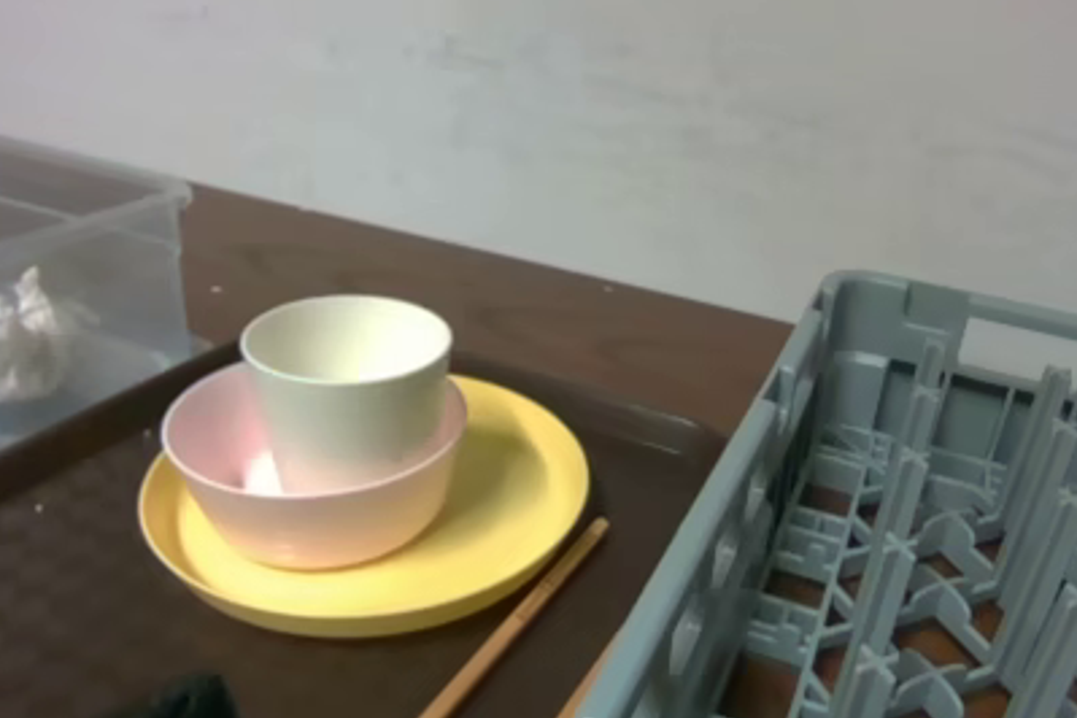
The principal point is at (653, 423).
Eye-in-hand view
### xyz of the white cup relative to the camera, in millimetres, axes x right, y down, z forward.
-124, -28, 355

